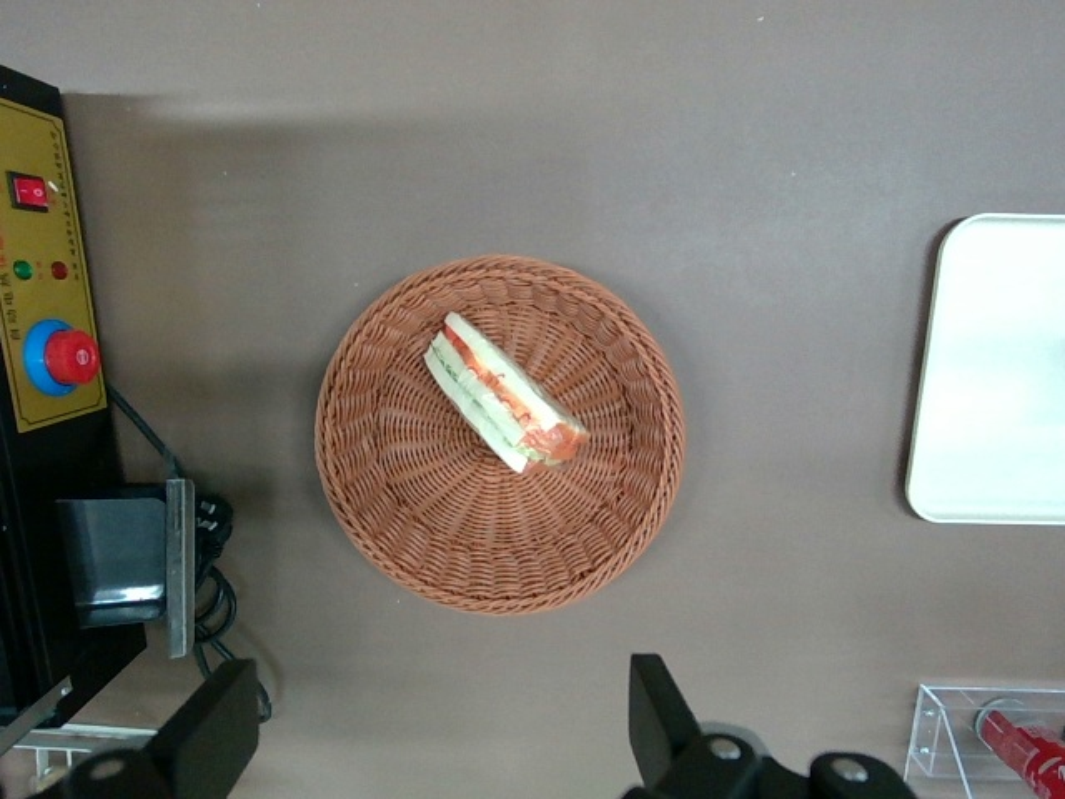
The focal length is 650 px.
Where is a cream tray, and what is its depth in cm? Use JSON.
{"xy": [999, 368], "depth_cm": 55.1}
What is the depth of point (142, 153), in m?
0.523
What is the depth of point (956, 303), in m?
0.540
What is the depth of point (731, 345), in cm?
55.0
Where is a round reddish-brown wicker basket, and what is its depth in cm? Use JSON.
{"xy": [400, 533], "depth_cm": 55.2}
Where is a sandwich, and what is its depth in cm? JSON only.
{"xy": [503, 398], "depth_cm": 44.9}
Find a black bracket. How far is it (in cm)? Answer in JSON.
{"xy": [118, 558], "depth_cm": 52.2}
